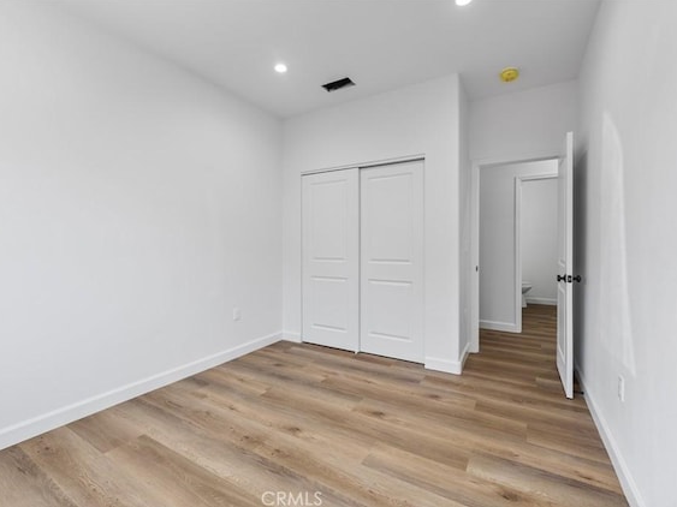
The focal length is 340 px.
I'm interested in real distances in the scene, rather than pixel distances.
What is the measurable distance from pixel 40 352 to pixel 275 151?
283 cm

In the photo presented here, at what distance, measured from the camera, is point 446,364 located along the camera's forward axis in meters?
3.05

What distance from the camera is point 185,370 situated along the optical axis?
9.45 ft

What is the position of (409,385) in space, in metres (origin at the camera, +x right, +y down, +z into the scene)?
(0.57, 1.08, 2.77)

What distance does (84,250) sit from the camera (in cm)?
221

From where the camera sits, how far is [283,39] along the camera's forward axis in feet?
8.18

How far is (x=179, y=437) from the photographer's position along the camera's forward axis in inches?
77.9

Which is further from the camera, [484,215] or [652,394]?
[484,215]

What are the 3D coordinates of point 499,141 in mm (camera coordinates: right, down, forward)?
(1608, -1128, 3420)

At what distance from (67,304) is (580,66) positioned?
169 inches

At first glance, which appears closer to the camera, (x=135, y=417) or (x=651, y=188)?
(x=651, y=188)

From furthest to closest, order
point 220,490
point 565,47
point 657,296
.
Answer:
point 565,47 → point 220,490 → point 657,296

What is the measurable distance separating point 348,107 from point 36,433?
3.61m

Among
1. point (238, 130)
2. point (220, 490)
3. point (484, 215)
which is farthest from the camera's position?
point (484, 215)

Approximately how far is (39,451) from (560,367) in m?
3.65

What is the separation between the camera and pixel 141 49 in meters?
2.55

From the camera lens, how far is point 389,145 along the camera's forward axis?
3.33 m

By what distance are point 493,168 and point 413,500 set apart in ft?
13.8

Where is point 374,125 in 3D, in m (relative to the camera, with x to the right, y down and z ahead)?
(0.36, -1.29, 3.41)

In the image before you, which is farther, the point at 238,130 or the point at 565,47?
the point at 238,130

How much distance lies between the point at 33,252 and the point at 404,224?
2844mm

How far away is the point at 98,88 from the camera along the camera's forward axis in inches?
90.0

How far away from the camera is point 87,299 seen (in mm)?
2228
